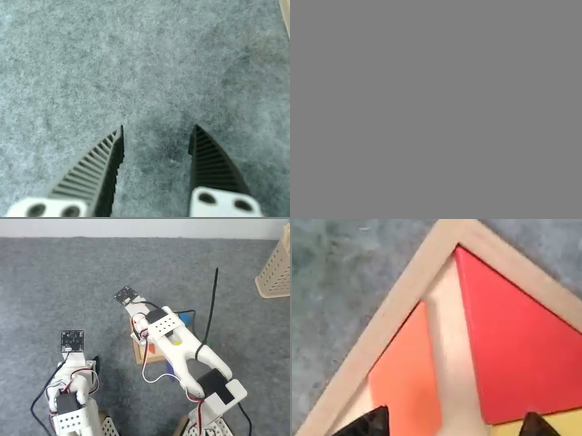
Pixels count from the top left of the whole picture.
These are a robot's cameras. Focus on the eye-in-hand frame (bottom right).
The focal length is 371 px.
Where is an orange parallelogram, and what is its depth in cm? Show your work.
Pixel: (408, 389)
Edge pixels: (371, 399), (437, 390)
Size in the image = sqrt((437 - 371)**2 + (399 - 390)**2) = 67 px
Physical size ~ 2.6 cm
Distance from the camera = focal length * physical size / size in the image = 371 * 2.6 / 67 = 14.4 cm
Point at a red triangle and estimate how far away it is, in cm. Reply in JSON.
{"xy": [530, 352], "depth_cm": 14.2}
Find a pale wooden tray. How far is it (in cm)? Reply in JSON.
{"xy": [388, 320], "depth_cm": 13.9}
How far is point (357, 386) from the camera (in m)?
0.14
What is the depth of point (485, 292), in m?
0.14
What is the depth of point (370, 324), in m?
0.14
